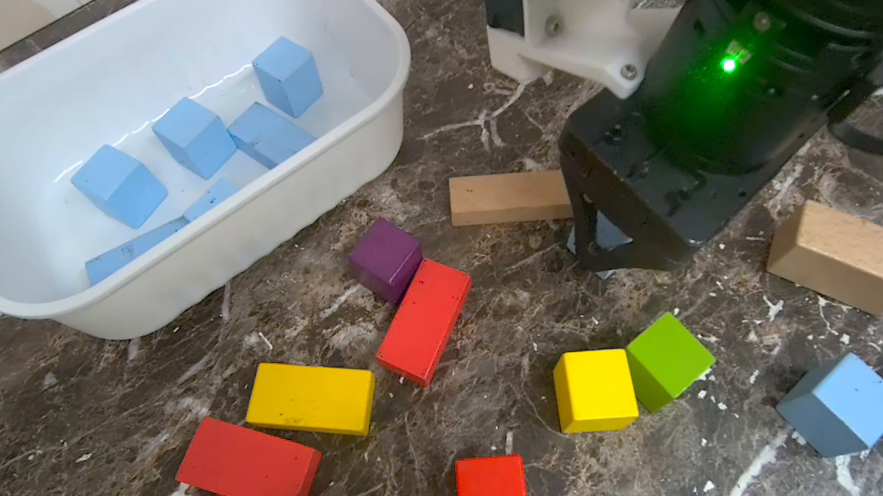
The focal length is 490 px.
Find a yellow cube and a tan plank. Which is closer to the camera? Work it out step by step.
Yellow cube: at (589, 377), depth ≈ 22.7 cm
Tan plank: at (492, 199), depth ≈ 28.9 cm
Compare the depths: 22.7 < 28.9
Closer to the camera: yellow cube
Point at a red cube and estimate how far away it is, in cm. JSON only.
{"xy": [492, 489], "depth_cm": 20.9}
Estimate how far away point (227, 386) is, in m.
0.264
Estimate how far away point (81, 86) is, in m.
0.301
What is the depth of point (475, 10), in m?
0.381
